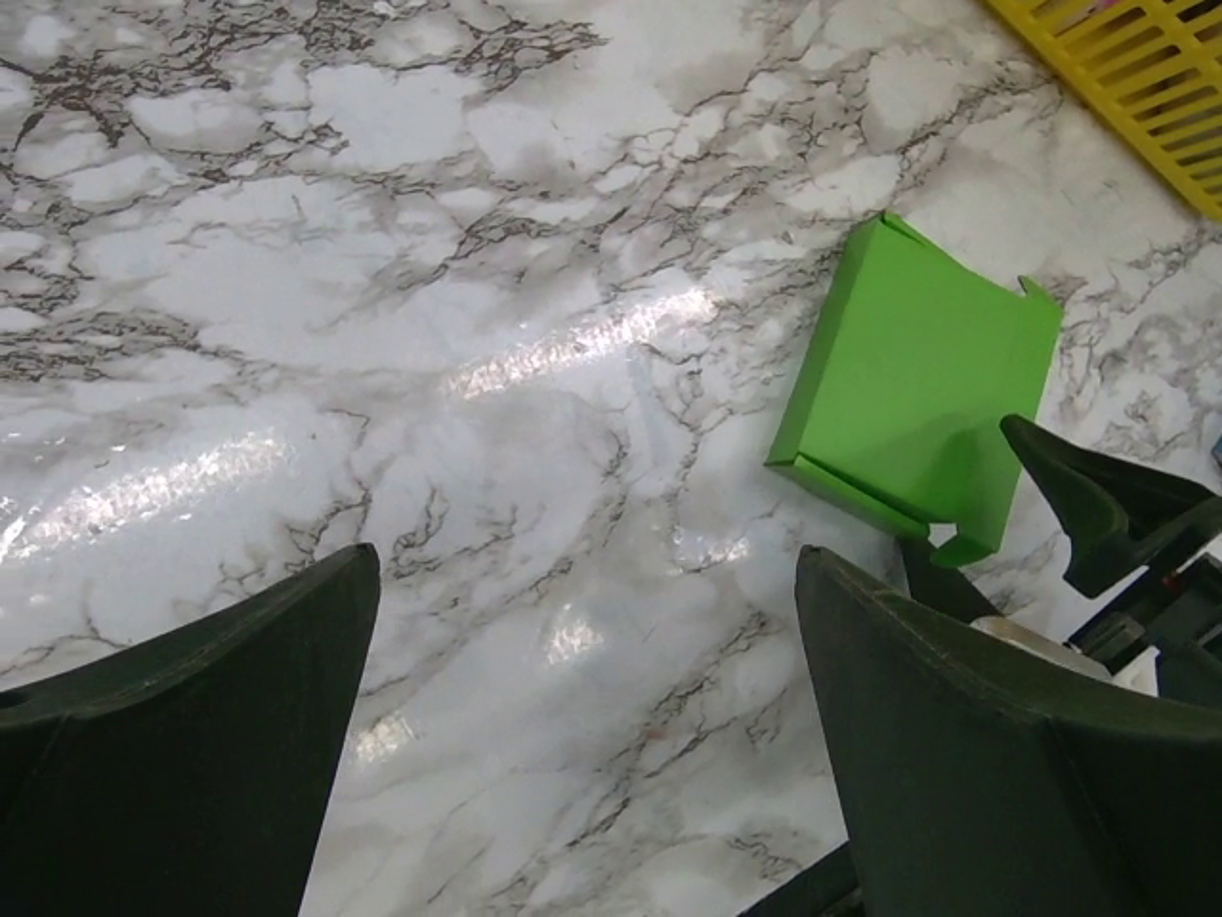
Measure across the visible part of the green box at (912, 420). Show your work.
Real size: about 12.6 cm
Opposite edges: (875, 523), (967, 272)
Size in pixels = sqrt((967 - 875)^2 + (523 - 272)^2) = 267 px
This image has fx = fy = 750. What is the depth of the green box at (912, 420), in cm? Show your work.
Depth = focal length * real size / size in pixels = 750 * 12.6 / 267 = 35.4 cm
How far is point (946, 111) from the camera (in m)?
0.39
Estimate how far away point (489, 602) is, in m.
0.29
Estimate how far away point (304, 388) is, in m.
0.27
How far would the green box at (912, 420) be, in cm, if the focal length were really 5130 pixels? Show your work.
Depth = focal length * real size / size in pixels = 5130 * 12.6 / 267 = 242.1 cm
